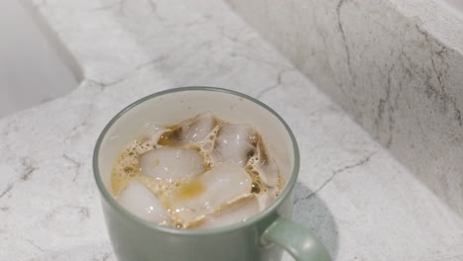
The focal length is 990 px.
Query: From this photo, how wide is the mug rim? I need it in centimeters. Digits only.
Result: 8.3
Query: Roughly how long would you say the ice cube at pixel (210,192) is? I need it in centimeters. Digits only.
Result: 3.6
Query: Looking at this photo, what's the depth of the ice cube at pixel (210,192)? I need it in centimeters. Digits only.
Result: 42.6
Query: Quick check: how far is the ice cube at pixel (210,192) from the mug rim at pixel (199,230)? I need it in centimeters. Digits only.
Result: 3.8
